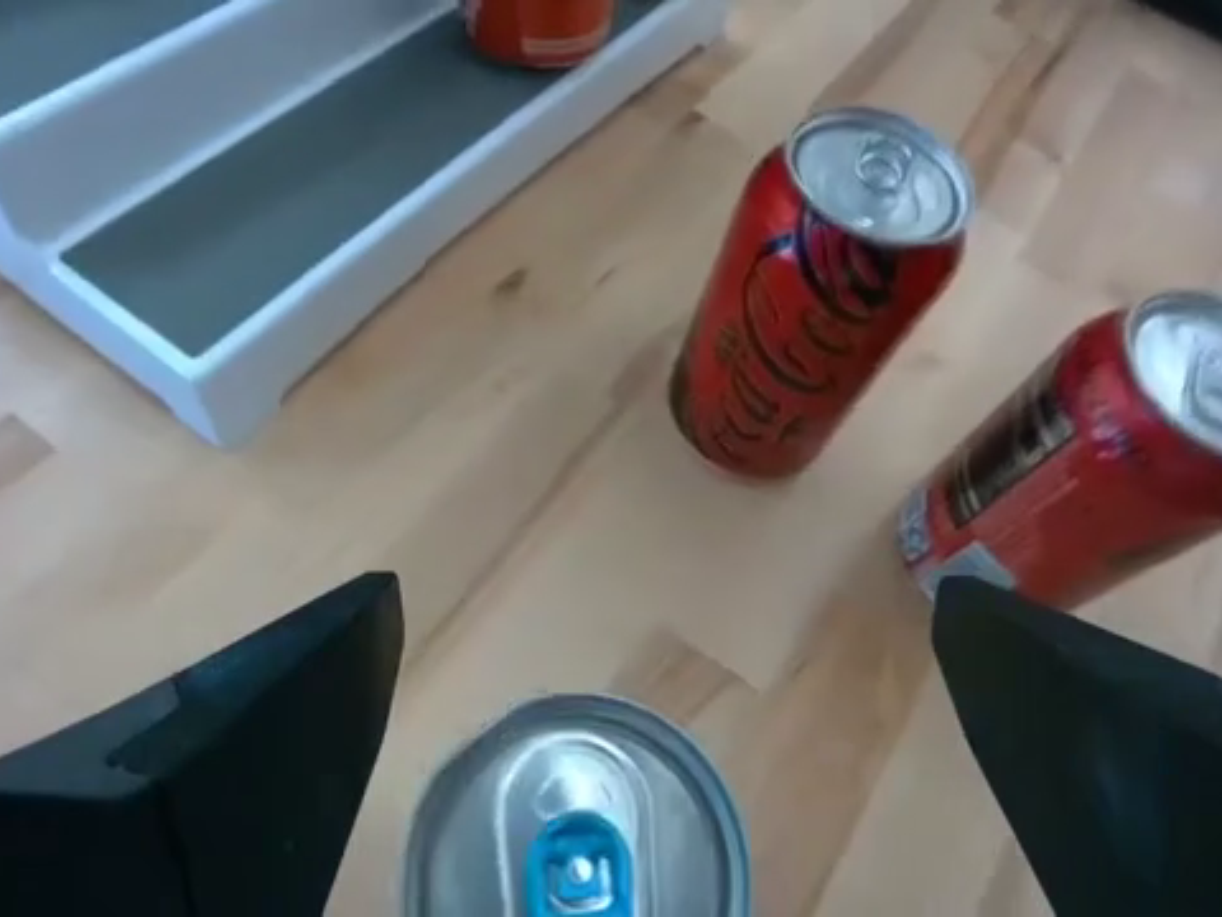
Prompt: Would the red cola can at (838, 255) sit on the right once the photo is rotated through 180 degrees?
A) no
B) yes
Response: A

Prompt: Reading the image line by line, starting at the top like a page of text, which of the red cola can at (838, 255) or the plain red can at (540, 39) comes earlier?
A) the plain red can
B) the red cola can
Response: A

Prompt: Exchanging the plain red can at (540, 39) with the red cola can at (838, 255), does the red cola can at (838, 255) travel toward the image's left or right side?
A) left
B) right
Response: A

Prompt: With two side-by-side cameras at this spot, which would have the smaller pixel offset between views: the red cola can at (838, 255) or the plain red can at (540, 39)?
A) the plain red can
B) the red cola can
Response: A

